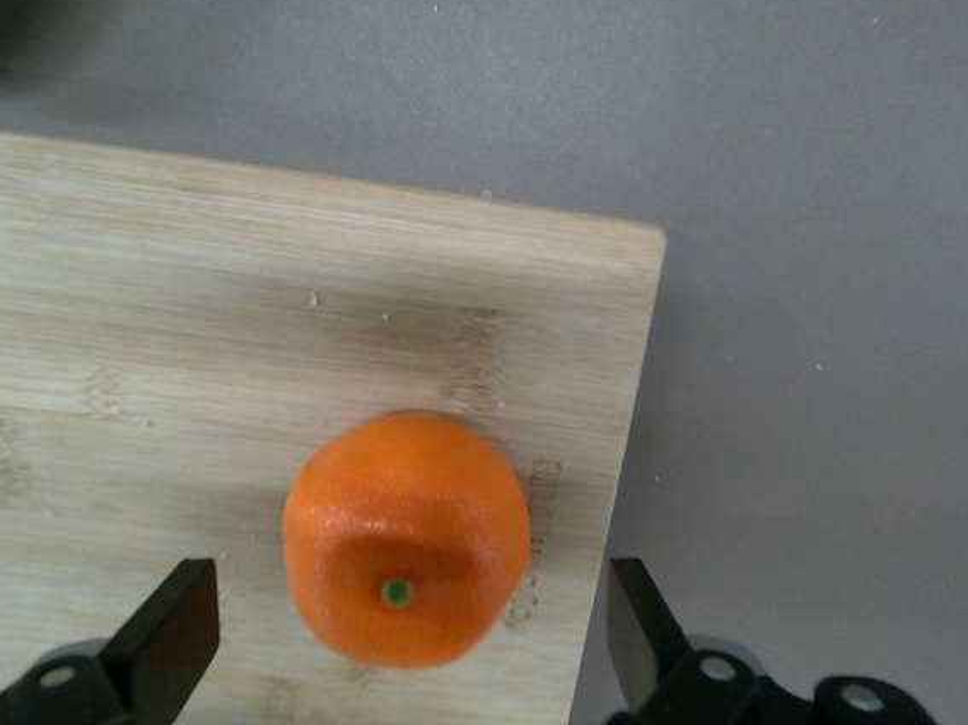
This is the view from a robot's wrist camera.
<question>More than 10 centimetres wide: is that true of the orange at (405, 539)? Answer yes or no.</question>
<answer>No</answer>
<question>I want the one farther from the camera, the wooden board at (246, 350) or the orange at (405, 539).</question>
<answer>The wooden board</answer>
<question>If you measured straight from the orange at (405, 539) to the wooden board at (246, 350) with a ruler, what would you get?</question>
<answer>About 8.6 centimetres</answer>
